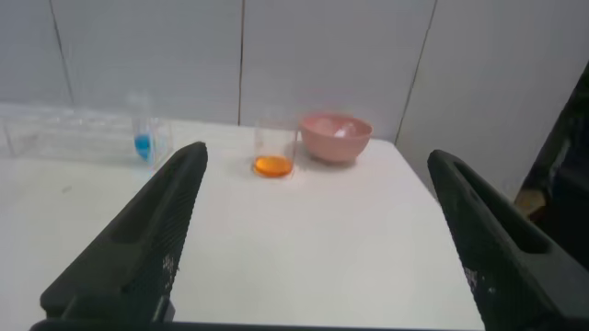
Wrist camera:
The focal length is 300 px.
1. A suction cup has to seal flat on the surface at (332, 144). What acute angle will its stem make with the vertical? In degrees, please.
72°
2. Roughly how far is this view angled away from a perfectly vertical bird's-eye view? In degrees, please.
63°
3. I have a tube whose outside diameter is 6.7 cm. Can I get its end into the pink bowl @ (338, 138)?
yes
